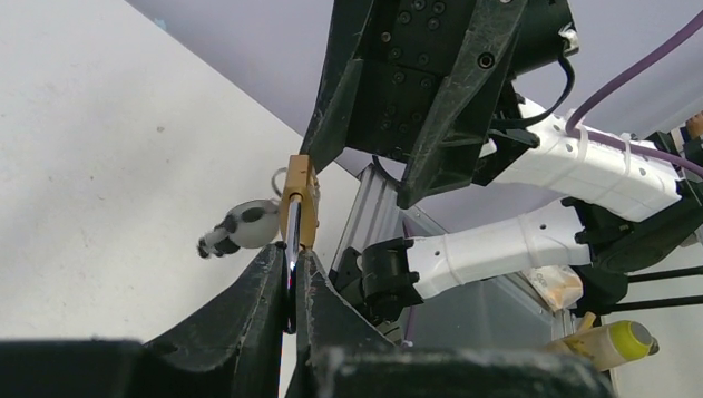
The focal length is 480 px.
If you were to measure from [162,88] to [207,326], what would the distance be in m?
0.69

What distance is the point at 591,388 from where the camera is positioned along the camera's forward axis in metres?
0.03

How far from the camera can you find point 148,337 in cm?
50.7

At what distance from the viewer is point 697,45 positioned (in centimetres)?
71.4

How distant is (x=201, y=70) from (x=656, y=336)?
2694 millimetres

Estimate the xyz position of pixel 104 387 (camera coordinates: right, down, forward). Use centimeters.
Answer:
(-1.7, 1.3, 3.1)

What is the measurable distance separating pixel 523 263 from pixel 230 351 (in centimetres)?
54.0

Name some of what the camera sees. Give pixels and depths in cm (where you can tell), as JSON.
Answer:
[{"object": "black-and-white fob", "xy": [238, 230]}, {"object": "padlock", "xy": [304, 197], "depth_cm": 16.3}]

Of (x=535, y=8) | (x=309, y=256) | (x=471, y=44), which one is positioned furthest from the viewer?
(x=535, y=8)

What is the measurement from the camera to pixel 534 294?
3.430 ft

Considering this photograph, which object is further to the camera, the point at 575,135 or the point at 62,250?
the point at 62,250

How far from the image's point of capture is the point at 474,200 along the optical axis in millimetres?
905

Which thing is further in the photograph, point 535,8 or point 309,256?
point 535,8

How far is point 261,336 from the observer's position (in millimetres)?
86

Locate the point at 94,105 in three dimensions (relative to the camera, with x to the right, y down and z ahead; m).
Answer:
(-0.341, -0.124, 0.609)

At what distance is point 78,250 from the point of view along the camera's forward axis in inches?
19.88

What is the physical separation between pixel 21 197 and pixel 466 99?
1.636 feet

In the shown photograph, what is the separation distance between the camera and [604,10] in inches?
27.49
